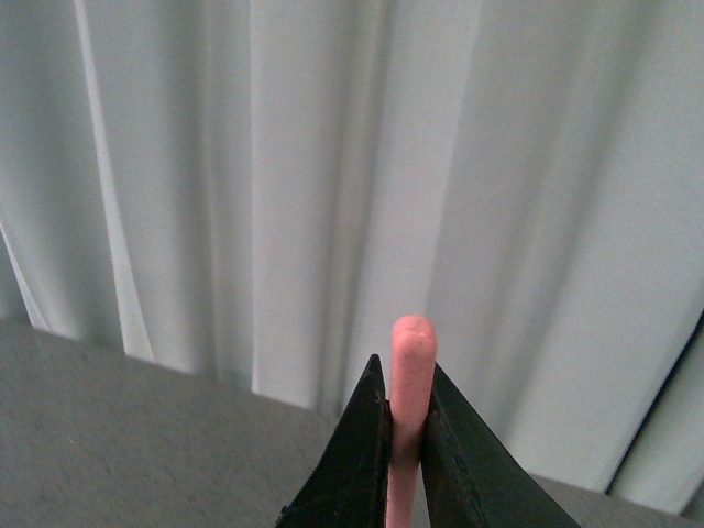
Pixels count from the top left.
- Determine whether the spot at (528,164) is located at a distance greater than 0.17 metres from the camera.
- yes
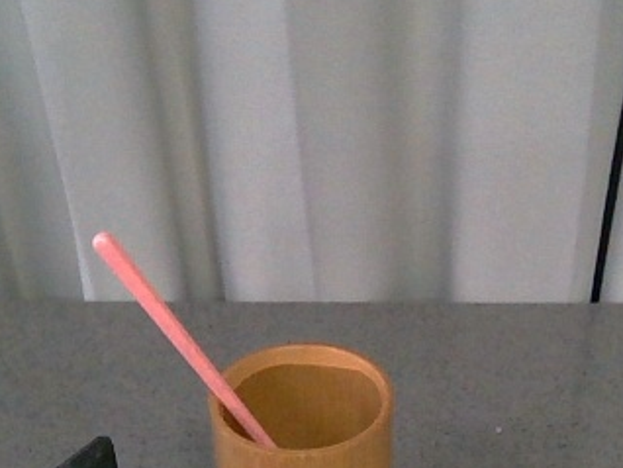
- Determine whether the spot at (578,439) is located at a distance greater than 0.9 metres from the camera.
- no
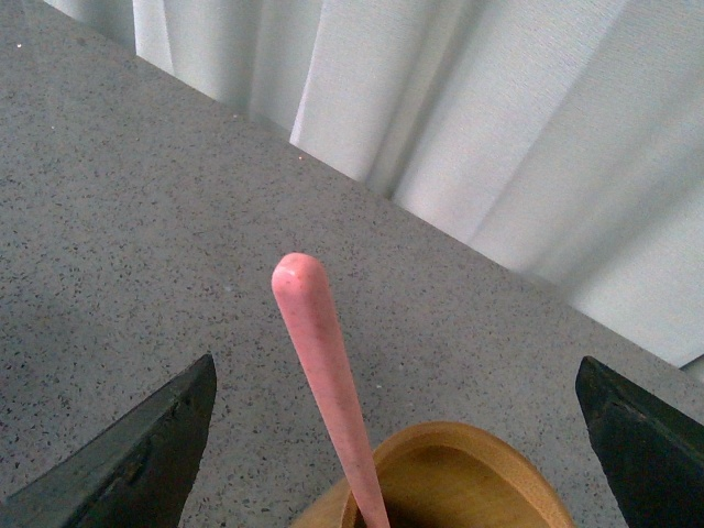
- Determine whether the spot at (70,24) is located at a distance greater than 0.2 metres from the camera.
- yes
